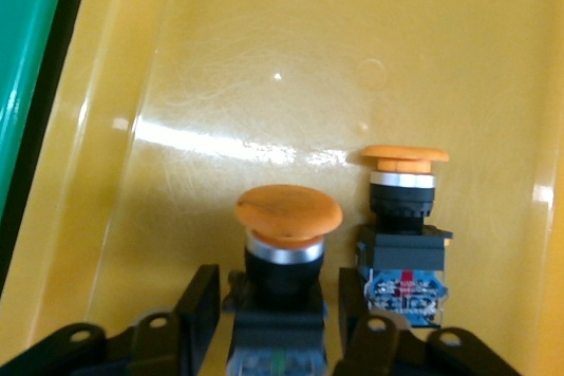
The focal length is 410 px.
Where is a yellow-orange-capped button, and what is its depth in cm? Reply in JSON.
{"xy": [289, 217], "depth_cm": 14.6}
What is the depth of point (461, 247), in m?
0.21
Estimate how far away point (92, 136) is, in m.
0.17
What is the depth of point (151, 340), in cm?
10.8
